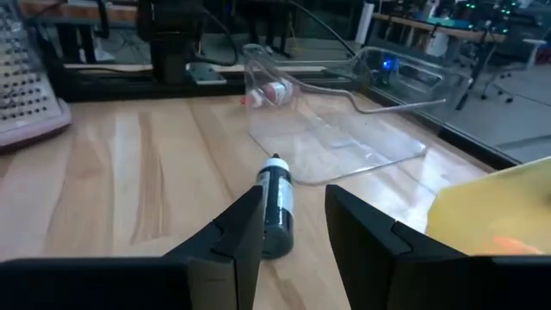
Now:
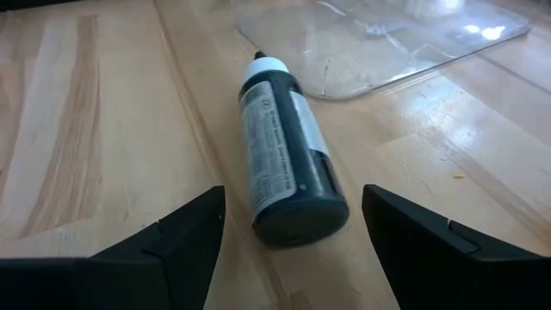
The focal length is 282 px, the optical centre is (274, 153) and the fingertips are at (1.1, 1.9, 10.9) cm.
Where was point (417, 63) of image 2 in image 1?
[358, 166]
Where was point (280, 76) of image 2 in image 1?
[276, 169]
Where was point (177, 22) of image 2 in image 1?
[206, 123]
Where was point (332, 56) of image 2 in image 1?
[309, 158]
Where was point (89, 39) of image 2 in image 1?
[149, 128]
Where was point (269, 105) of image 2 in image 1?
[265, 184]
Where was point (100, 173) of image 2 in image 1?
[171, 213]
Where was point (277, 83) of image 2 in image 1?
[274, 172]
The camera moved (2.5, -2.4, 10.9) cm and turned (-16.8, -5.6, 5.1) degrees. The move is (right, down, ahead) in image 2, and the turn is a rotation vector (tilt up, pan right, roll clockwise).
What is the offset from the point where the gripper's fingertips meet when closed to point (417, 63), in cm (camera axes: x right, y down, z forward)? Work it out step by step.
Same point in image 1: (358, 166)
Lens distortion: small
Corrected for the turn = (358, 166) rotated by (16.8, 5.6, -5.1) degrees = (390, 71)
Shift in x = 390 - 417 = -27 px
Pixels from centre = 390 - 274 = 116 px
Depth = (focal length * move right - pixels from centre * move ahead) / shift = (282 * 2.5 - 116 * 10.9) / (-27) = (705 - 1264.4) / (-27) = -559.4 / (-27) = 20.7 cm
Right of the camera = (x - centre x) * depth / focal length = (417 - 274) * 20.7 / 282 = 10.5 cm
Down from the camera = (y - centre y) * depth / focal length = (63 - 153) * 20.7 / 282 = -6.6 cm
From the fingertips = (right, down, depth) - fingertips = (10.5, -6.6, 20.7) - (1.1, 1.9, 10.9) = (9.4, -8.5, 9.8) cm
Would closing now pinch that exact spot? no
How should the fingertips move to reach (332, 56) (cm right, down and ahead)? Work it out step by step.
Same point in image 1: (309, 158)
Lens distortion: small, but there's too little parallax to triangulate reliably
Depth ~ 21.0 cm
Right of the camera = (x - centre x) * depth / focal length = (332 - 274) * 21.0 / 282 = 4.3 cm
Down from the camera = (y - centre y) * depth / focal length = (56 - 153) * 21.0 / 282 = -7.2 cm
From the fingertips = (right, down, depth) - fingertips = (4.3, -7.2, 21.0) - (1.1, 1.9, 10.9) = (3.2, -9.1, 10.1) cm
Would closing now pinch that exact spot? no
